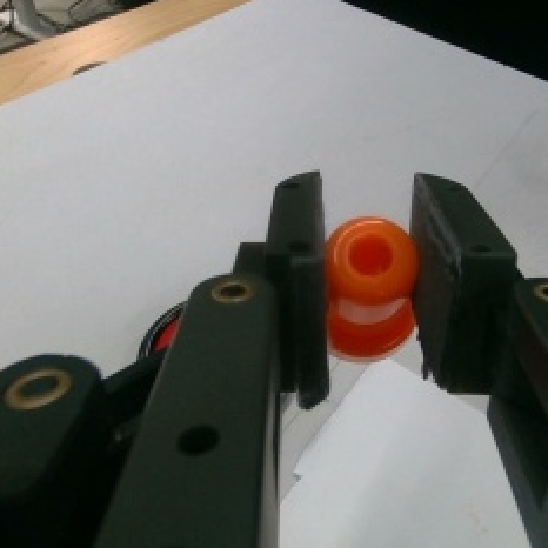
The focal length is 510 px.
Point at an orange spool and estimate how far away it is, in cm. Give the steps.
Location: (370, 252)
Opposite edges: (372, 217), (372, 361)
Size in pixels = 361 - 217 = 144 px
True size ≈ 3.0 cm
Depth = focal length × true size / size in pixels = 510 × 3.0 / 144 = 10.6 cm
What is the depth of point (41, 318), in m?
0.24
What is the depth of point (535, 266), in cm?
30.5
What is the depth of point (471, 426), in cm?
23.2
